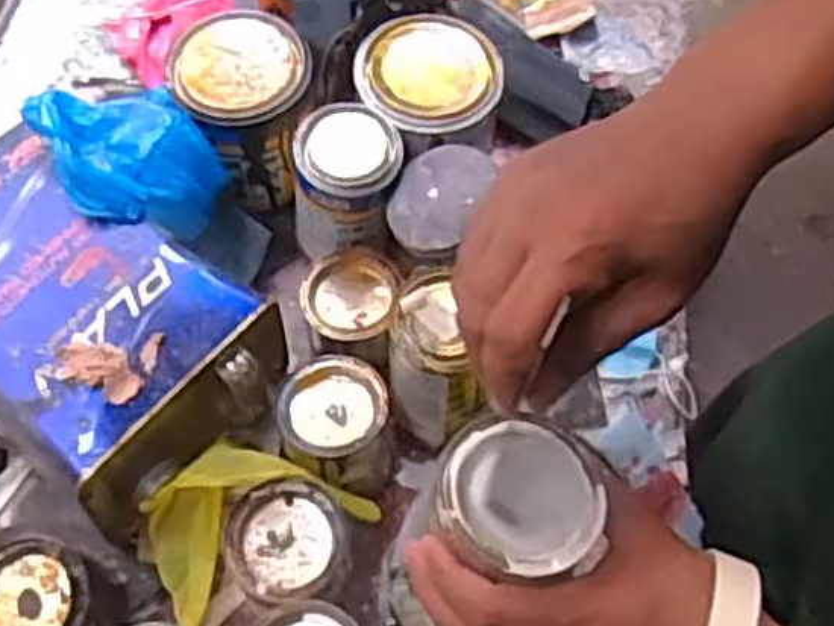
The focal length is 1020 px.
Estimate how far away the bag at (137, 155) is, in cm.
67.4
